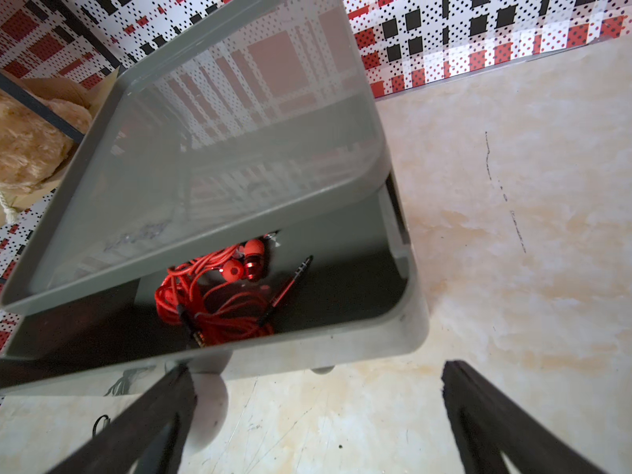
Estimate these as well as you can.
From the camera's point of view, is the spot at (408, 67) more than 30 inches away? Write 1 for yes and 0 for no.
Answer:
0
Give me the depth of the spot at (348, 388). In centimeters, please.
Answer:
approx. 25 centimeters
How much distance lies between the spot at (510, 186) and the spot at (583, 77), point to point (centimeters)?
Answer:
approx. 15 centimeters
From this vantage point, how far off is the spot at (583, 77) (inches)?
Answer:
approx. 12 inches
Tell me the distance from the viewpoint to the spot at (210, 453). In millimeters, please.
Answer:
approx. 279 millimeters
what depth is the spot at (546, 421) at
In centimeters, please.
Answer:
approx. 19 centimeters
